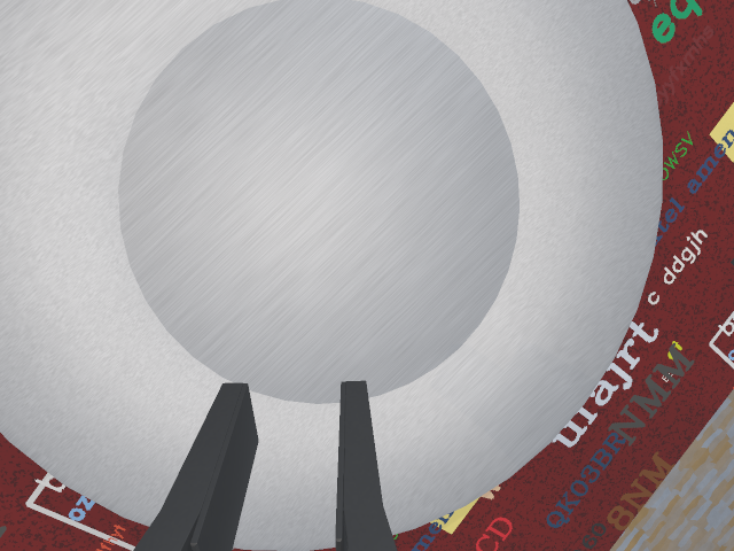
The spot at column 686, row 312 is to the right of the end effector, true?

Yes

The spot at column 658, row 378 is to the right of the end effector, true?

Yes

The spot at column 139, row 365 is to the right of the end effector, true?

No

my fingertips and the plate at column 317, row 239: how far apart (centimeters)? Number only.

7.5

